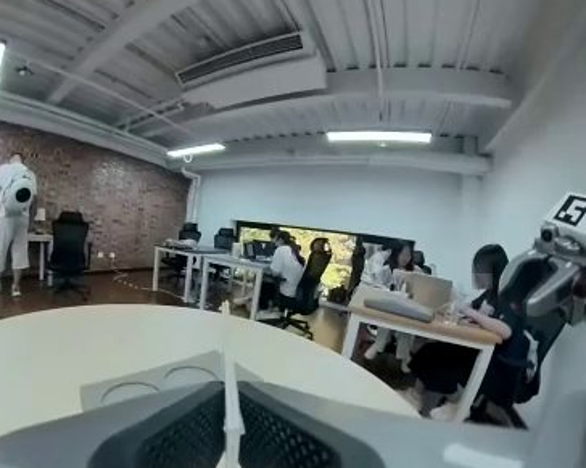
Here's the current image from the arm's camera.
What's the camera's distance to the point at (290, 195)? 434.6 cm
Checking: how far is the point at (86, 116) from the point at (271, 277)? 350.3 cm
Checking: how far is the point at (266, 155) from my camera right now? 400.8 cm
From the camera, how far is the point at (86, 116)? 254.0 cm
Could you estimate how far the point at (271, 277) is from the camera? 260.7 cm
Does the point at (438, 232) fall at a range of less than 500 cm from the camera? Yes
